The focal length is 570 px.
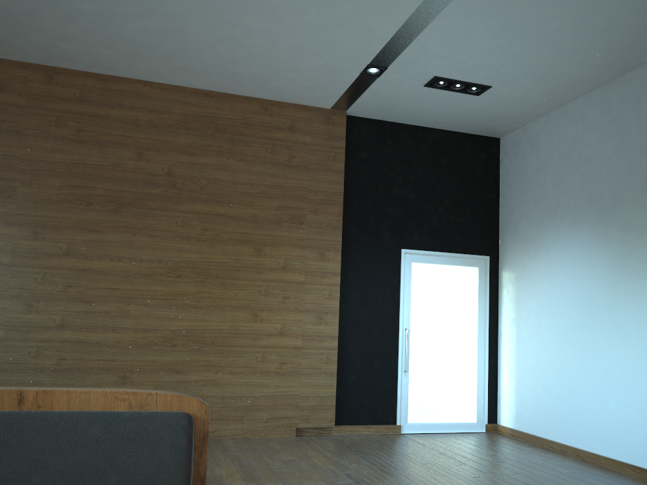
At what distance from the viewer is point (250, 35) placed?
5.13m

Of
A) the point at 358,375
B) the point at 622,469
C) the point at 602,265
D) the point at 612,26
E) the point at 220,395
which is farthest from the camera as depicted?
the point at 358,375

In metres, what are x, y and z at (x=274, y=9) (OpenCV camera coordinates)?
(-0.39, -1.86, 4.69)

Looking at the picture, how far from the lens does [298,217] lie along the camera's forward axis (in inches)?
254

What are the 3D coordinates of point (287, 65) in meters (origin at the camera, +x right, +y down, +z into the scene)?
(-0.35, -1.72, 5.68)

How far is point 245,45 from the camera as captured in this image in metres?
5.31

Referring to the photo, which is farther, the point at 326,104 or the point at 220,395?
the point at 326,104

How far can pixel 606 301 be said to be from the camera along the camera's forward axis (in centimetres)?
548

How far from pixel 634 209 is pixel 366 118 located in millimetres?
3111

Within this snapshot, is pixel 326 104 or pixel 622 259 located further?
pixel 326 104

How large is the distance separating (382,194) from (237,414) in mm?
3019

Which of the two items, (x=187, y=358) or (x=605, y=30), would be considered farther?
(x=187, y=358)

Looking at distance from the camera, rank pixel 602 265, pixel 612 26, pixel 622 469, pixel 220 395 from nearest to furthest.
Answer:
pixel 612 26 < pixel 622 469 < pixel 602 265 < pixel 220 395

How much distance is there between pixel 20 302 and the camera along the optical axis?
5.53 metres

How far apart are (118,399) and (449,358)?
6605 millimetres

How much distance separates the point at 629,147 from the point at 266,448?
4473 millimetres

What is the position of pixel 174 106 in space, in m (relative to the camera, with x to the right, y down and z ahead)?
(-1.59, -1.46, 6.22)

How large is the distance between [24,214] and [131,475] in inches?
225

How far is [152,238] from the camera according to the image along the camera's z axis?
19.6 feet

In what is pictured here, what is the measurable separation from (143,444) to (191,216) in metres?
5.61

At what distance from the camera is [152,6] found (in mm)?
4728

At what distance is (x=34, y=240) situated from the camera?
222 inches

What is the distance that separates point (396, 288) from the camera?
680 cm
